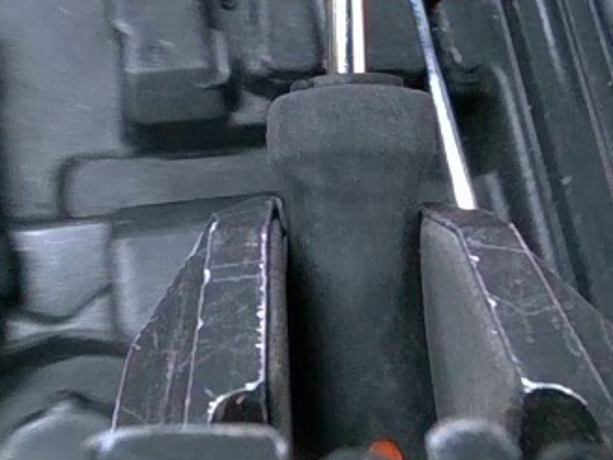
Given pixel x=447, y=287 and pixel x=17, y=43, return the one farther from the camera.
=> pixel x=17, y=43
Given pixel x=249, y=244 and pixel x=245, y=419, return the one farther from the camera.
=> pixel x=249, y=244
Given pixel x=327, y=305 and pixel x=71, y=146, return the one farther from the camera.
=> pixel x=71, y=146
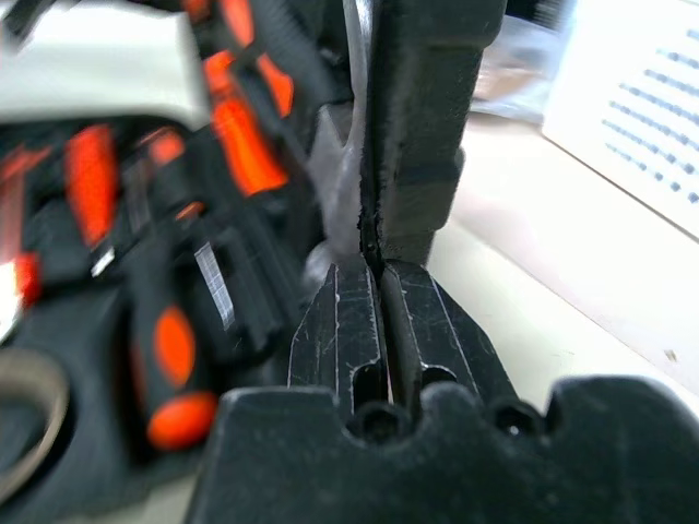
Given pixel x=368, y=222 and pixel x=641, y=61, return the one farther from the camera.
=> pixel x=641, y=61
Given pixel x=158, y=235 and pixel x=612, y=216, return the one farther from the camera.
=> pixel x=612, y=216
Given pixel x=559, y=283 and pixel x=644, y=66, return the one farther from the camera.
=> pixel x=644, y=66
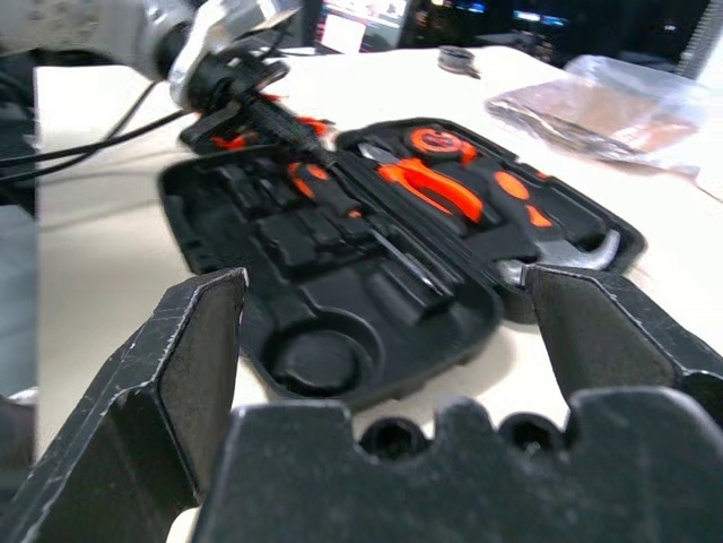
Given pixel x=497, y=98 and pixel x=50, y=270, return the one farther from the camera.
=> pixel x=497, y=98
Given pixel x=482, y=274 and pixel x=435, y=203, return the one farther from the camera.
=> pixel x=435, y=203
Given pixel x=365, y=303 and pixel x=478, y=118, return the one farther from the camera.
=> pixel x=478, y=118
